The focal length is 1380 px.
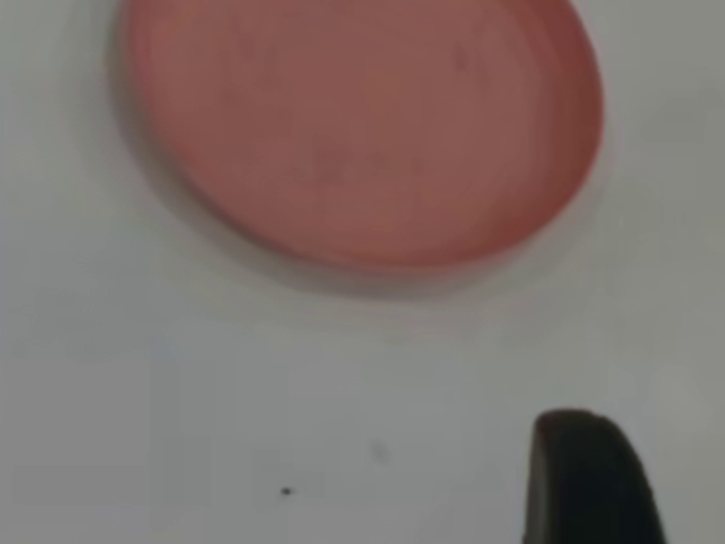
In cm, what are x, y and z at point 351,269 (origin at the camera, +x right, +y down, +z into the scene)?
(-0.4, -0.1, 51.6)

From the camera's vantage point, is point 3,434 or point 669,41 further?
point 669,41

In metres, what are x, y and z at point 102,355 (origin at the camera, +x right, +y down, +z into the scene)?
(-0.089, 0.029, 0.472)

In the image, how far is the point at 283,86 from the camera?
54.1 centimetres

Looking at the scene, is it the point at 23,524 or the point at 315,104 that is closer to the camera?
the point at 23,524

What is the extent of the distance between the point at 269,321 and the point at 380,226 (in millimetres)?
61

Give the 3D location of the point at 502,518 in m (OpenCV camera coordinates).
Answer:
(0.049, 0.086, 0.491)

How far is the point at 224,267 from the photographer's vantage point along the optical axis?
1.643ft

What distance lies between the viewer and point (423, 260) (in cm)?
52.1

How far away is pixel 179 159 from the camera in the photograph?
0.504 m

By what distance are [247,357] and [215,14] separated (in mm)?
147

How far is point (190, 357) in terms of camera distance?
48.2 cm

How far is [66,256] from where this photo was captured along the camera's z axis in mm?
485

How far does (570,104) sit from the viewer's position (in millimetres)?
571

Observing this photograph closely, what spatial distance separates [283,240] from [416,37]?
119mm

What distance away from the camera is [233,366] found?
0.485m

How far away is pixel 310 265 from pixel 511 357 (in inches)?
3.25

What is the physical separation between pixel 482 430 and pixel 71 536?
0.495ft

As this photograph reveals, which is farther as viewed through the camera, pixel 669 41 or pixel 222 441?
pixel 669 41

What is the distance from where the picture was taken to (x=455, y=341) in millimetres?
516

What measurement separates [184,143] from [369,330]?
0.322 ft
